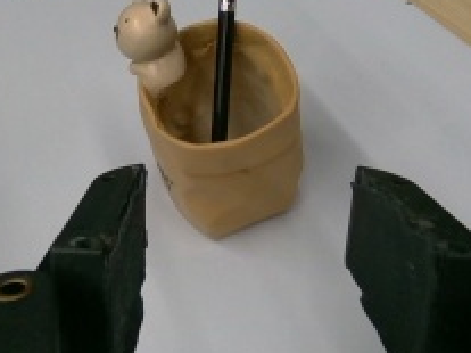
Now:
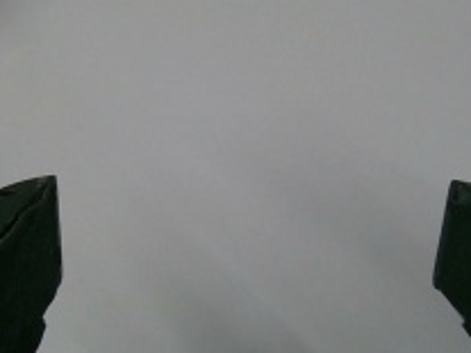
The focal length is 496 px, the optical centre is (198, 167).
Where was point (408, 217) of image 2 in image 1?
out of view
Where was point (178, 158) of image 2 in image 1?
out of view
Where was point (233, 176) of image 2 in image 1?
out of view
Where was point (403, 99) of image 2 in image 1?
out of view
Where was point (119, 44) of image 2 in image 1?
out of view
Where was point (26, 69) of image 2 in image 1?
out of view
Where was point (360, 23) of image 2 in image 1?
out of view
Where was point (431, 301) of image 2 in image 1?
out of view
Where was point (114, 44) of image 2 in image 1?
out of view
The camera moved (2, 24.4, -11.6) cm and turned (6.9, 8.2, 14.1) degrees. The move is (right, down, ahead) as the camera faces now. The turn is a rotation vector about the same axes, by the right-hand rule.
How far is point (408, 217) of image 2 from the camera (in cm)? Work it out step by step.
In image 1: out of view, so can't triangulate
Depth ≈ 16.3 cm
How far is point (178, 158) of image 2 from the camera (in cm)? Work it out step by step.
In image 1: out of view, so can't triangulate
Depth ≈ 20.2 cm
